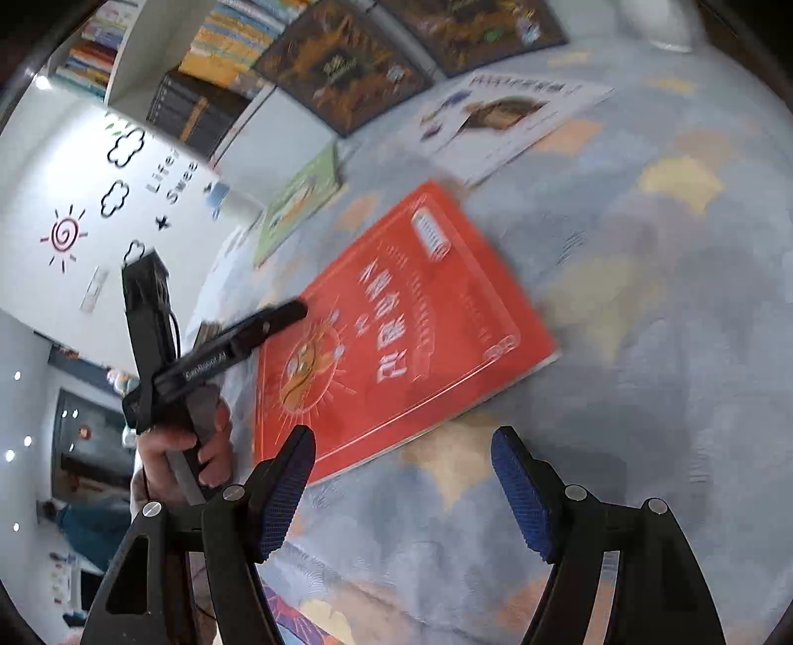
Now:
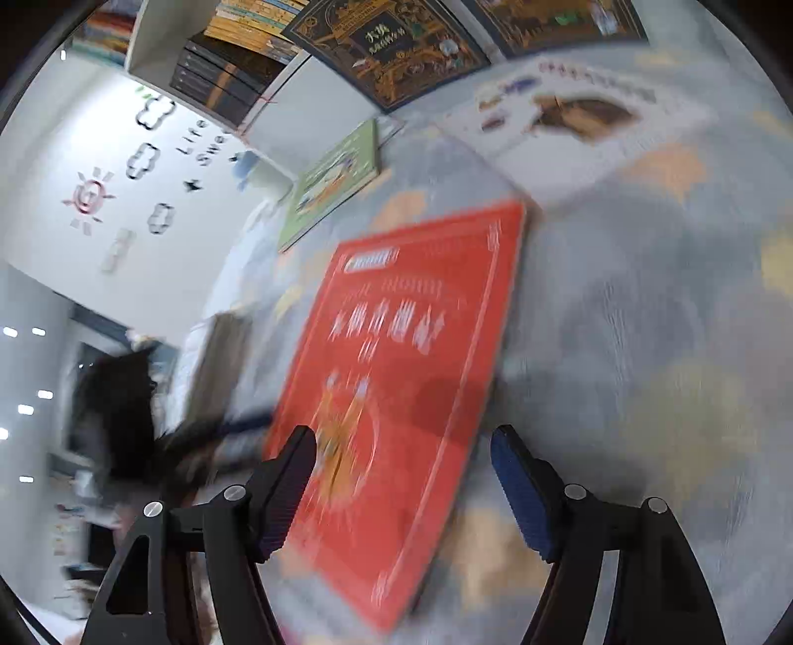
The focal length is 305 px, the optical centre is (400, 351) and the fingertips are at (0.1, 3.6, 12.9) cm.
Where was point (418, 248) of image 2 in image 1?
[372, 237]
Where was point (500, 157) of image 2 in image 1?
[435, 156]
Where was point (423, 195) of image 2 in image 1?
[375, 196]
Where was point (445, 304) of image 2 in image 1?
[394, 274]
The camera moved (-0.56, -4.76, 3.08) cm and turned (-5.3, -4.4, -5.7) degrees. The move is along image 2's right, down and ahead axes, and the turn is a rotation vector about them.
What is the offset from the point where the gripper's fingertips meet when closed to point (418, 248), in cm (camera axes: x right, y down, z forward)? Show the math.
In image 1: (372, 237)
Lens distortion: too large to triangulate
Estimated depth ≈ 19.4 cm
Right of the camera ≈ 1.2 cm
Down from the camera ≈ -6.9 cm
Offset = (right, down, depth) - fingertips = (1.2, -6.9, 19.4) - (0.1, 3.6, 12.9) = (1.1, -10.5, 6.5) cm
Would the fingertips close on that exact spot? no
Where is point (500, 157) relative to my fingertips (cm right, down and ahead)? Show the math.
In image 1: (435, 156)
Lens distortion: large, but it has little effect on this depth
With the camera's turn undone = (435, 156) rotated by (5.3, 4.4, 5.7) degrees = (485, 116)
Disparity in y = 116 - 157 = -41 px
Pixels from centre = 116 - 351 = -235 px
Depth = (focal length · move down - pixels from centre · move ahead) / disparity = (305 · (-4.76) - (-235) · 3.08) / (-41) = (-1451.8 - (-723.8)) / (-41) = -728 / (-41) = 17.8 cm
Right of the camera ≈ 7.1 cm
Down from the camera ≈ -14.0 cm
Offset = (right, down, depth) - fingertips = (7.1, -14.0, 17.8) - (0.1, 3.6, 12.9) = (7.0, -17.6, 4.9) cm
Would the fingertips close on that exact spot? no
